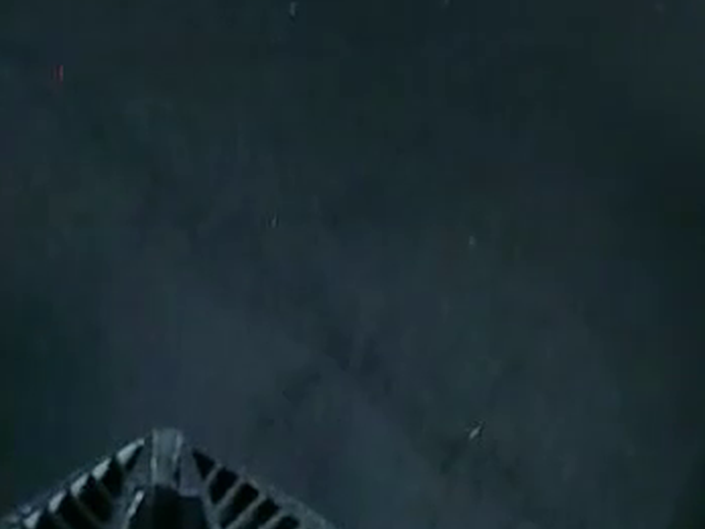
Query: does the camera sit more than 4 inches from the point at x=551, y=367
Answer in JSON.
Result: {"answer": true}
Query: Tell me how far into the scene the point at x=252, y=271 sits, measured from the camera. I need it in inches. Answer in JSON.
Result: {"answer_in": 8.7}
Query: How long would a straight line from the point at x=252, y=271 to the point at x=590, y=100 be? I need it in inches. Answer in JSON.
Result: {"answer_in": 5.6}
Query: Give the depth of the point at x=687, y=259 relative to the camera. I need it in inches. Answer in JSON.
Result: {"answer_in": 11.0}
